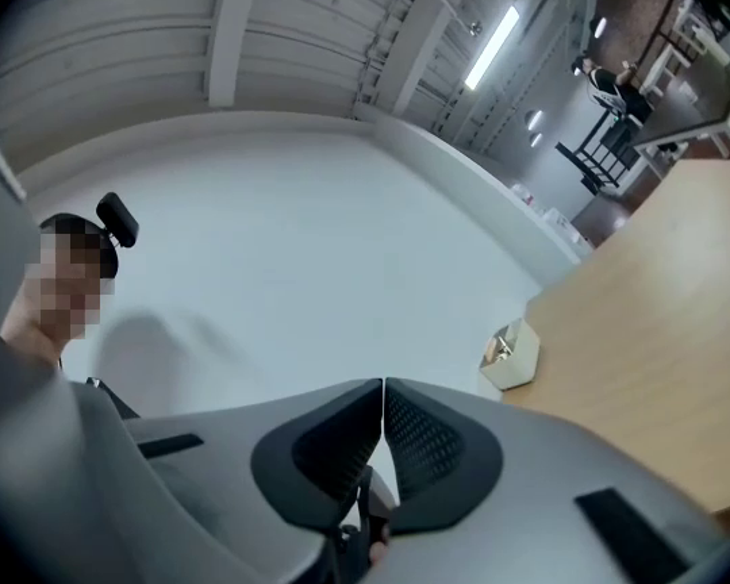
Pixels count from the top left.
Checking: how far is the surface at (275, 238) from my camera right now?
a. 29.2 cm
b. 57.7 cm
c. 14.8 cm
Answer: b.
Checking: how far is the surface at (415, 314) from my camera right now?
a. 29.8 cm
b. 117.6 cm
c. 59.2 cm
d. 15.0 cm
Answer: c.
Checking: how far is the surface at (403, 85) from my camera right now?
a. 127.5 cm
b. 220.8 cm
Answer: a.
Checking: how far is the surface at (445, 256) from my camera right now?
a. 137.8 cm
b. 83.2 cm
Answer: b.
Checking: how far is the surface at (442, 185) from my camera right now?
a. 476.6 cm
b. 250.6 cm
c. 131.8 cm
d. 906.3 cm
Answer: c.
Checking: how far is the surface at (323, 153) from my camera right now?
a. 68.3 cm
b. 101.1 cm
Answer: b.
